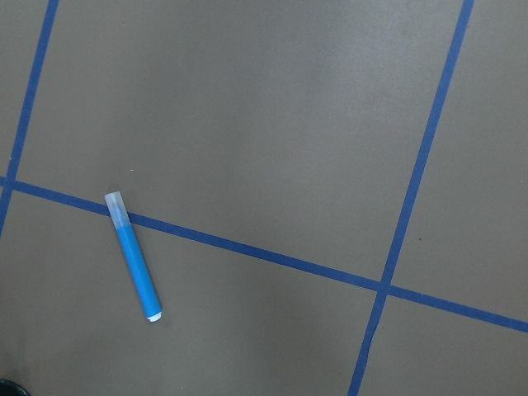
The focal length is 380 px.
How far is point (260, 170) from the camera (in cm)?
38.3
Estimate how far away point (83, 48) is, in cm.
38.5
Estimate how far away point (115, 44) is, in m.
0.384
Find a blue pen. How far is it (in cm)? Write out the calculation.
Pixel: (145, 290)
Endpoints: (111, 193), (156, 320)
Span in the image = sqrt((156 - 111)^2 + (320 - 193)^2) = 135 px
Real span: about 13.4 cm
Distance = focal length * real span / span in the image = 380 * 13.4 / 135 = 37.7 cm
